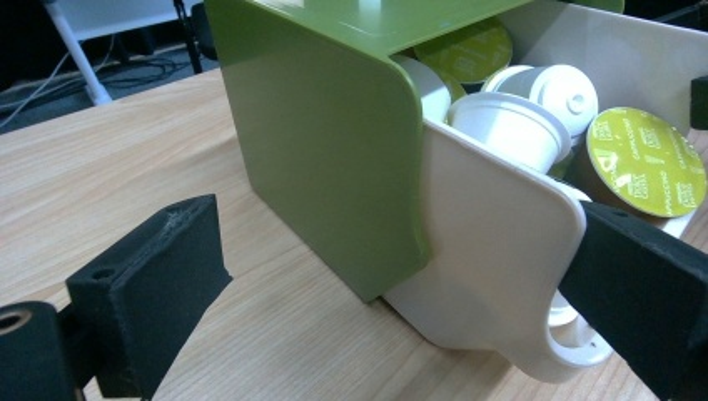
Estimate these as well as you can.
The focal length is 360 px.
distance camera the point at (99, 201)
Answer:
0.243 m
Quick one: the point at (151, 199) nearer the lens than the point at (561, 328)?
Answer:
no
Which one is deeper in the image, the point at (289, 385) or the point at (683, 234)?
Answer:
the point at (683, 234)
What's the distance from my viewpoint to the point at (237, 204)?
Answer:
0.241 m
